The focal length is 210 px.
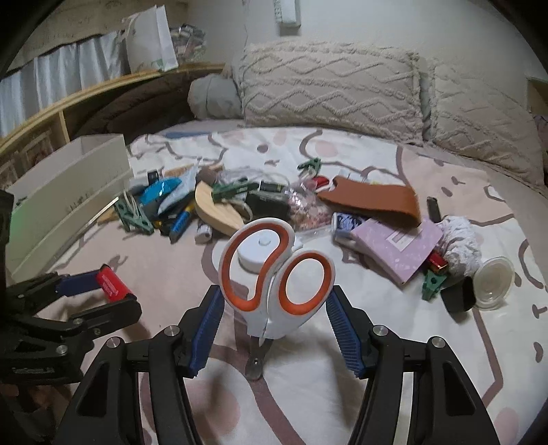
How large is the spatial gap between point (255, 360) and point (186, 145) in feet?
1.741

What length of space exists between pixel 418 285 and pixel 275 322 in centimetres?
13.6

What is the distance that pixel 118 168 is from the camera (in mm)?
287

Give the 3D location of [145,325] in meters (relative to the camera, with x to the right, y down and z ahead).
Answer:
(-0.106, 0.073, 0.136)

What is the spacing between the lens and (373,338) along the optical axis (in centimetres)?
6.9

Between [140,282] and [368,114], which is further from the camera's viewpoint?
[368,114]

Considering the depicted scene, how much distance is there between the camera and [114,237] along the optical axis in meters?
0.231

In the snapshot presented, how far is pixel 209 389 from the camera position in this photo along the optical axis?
10.1 cm

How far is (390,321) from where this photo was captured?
0.129 m

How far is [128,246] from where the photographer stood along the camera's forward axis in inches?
8.53

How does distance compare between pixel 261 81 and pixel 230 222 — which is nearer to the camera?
pixel 230 222

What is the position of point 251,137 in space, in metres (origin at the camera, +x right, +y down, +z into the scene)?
(-0.053, -0.214, 0.424)

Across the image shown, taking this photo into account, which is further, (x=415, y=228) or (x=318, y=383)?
(x=415, y=228)

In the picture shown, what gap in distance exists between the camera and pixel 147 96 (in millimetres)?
579

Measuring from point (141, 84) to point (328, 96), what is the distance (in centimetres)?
75.5

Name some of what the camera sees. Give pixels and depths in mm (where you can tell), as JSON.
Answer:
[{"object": "scissors", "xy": [275, 270], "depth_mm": 104}, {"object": "white box", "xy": [69, 181]}]

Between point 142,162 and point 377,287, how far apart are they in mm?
560

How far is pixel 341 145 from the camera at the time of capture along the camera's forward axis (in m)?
0.355
